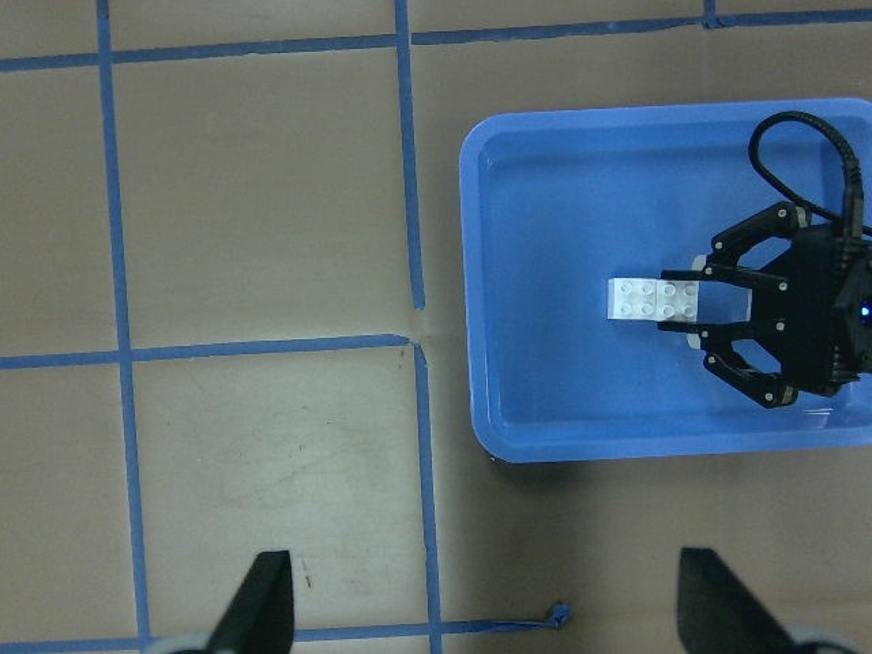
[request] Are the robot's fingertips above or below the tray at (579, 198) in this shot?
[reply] Below
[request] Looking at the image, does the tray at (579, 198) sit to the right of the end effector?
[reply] Yes
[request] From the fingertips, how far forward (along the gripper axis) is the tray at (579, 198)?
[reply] About 36.5 centimeters
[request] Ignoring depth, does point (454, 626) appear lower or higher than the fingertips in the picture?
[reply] Lower
